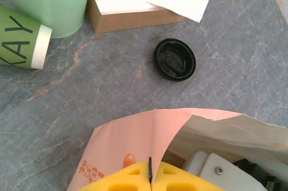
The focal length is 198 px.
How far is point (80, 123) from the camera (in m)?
0.31
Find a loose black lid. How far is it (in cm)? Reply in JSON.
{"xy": [175, 59], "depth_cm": 40.7}
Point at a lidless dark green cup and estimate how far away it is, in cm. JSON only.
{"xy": [13, 41], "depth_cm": 23.7}
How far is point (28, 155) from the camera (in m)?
0.28
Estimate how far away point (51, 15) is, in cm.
26.6
